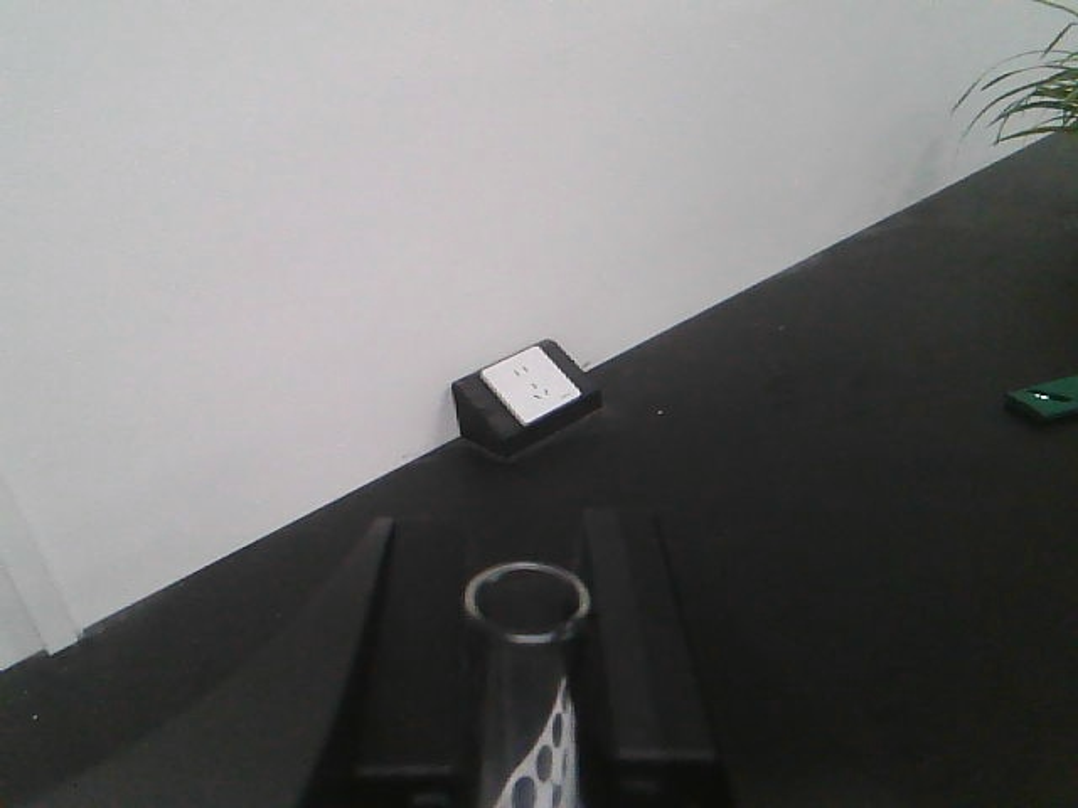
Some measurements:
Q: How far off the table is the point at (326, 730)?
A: 38.7 centimeters.
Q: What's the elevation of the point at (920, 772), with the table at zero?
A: 0.0 centimeters.
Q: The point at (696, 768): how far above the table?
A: 37.3 centimeters.
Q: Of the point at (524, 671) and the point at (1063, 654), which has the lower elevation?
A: The point at (1063, 654).
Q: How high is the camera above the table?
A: 44.1 centimeters.
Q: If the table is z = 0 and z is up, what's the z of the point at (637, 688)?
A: 37.4 centimeters.
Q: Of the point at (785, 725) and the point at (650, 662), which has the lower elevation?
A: The point at (785, 725).
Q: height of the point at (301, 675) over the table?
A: 38.4 centimeters.
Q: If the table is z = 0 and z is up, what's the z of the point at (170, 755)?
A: 38.8 centimeters.
